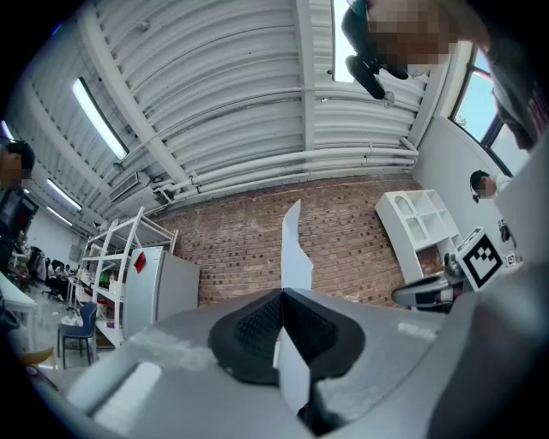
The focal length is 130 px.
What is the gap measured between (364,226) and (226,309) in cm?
153.3

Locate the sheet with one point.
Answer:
(293, 253)

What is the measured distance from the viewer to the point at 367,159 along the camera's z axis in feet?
4.452

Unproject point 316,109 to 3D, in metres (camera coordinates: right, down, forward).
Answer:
(0.453, -1.279, 1.162)

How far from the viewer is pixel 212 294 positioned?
3.777 feet

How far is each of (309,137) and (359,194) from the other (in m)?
0.925

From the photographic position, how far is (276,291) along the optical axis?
0.313 feet

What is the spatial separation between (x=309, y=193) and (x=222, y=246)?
122.2 cm

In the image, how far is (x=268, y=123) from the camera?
1318mm

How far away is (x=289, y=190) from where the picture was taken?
64.70 inches

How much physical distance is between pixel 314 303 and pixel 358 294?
1151 mm

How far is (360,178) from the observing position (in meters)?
1.570

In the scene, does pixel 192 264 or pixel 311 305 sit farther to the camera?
pixel 192 264

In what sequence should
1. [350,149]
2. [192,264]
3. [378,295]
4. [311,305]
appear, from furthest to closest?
[350,149]
[192,264]
[378,295]
[311,305]

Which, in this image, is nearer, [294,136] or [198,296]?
[198,296]

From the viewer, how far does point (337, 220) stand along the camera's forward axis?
1334mm

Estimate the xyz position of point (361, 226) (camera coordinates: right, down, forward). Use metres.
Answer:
(0.910, 0.055, 1.252)

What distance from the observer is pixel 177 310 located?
2.584ft
